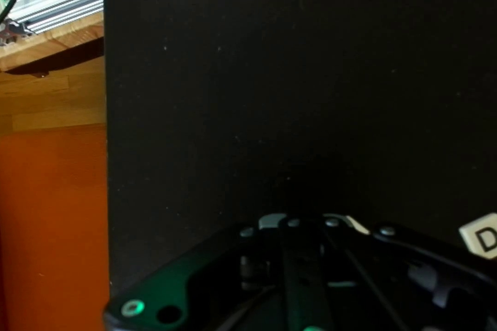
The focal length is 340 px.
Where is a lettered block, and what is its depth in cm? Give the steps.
Pixel: (484, 235)
Endpoints: (478, 219), (495, 256)
Apparent size = sqrt((495 - 478)**2 + (256 - 219)**2) = 41 px
Actual size ~ 2.1 cm
Depth = focal length * actual size / apparent size = 340 * 2.1 / 41 = 17.4 cm
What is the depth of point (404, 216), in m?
0.171
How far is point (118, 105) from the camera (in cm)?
18.1
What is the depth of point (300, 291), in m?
0.082
